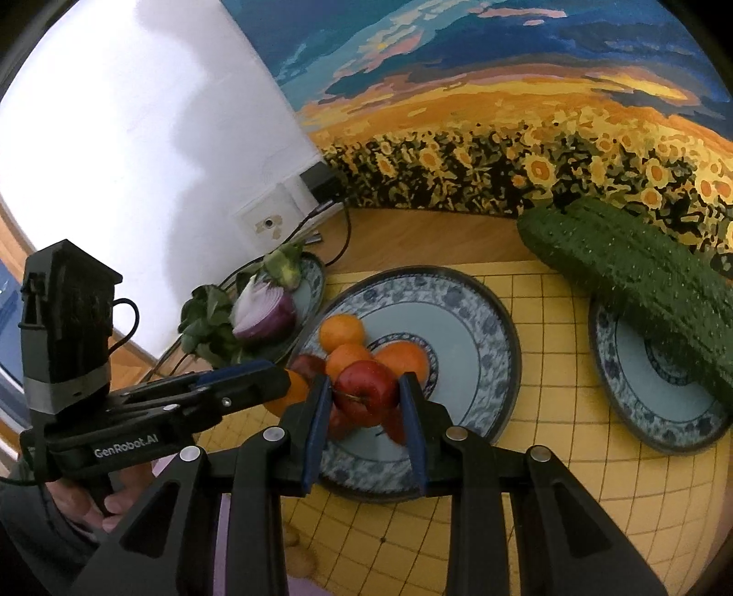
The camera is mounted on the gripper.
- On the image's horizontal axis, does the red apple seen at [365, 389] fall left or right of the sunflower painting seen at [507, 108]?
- left
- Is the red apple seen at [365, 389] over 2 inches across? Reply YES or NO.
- NO
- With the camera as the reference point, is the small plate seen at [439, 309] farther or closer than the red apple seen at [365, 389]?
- farther
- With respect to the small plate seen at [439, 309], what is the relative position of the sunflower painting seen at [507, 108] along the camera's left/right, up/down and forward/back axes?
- right by 2.1 inches, up by 6.0 inches, back by 2.0 inches
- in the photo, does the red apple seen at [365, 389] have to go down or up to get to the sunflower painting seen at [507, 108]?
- up
